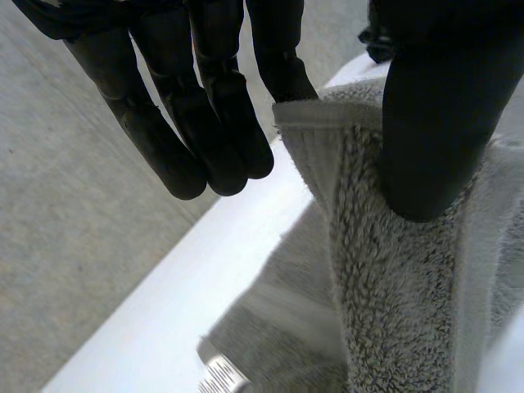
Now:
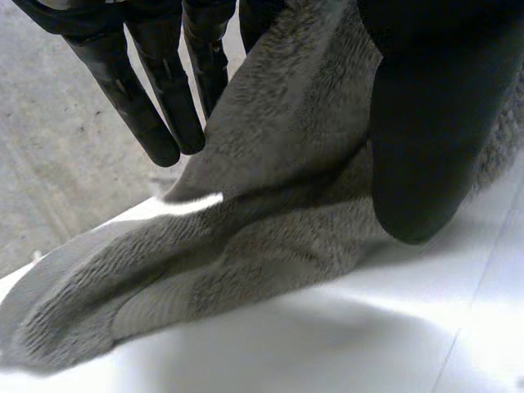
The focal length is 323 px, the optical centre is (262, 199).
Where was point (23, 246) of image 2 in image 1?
[169, 233]
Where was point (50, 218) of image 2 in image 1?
[179, 210]
